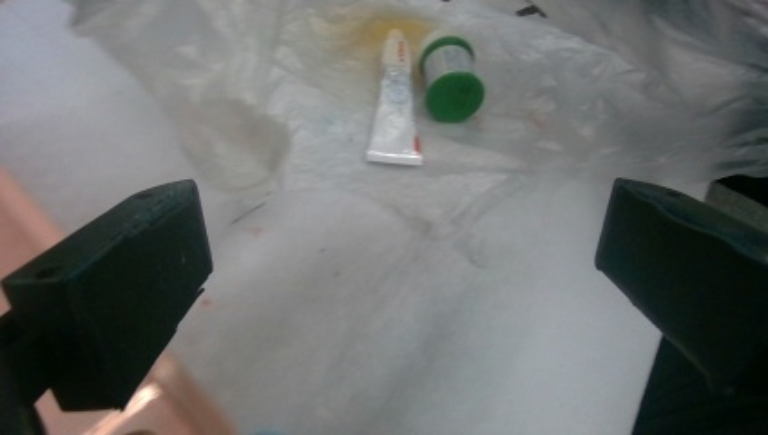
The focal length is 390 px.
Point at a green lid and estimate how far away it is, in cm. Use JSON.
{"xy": [457, 91], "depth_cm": 25.5}
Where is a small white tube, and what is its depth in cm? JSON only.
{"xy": [395, 145], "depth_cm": 24.8}
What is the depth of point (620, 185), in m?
0.08
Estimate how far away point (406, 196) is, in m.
0.23
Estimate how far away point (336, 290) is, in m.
0.19
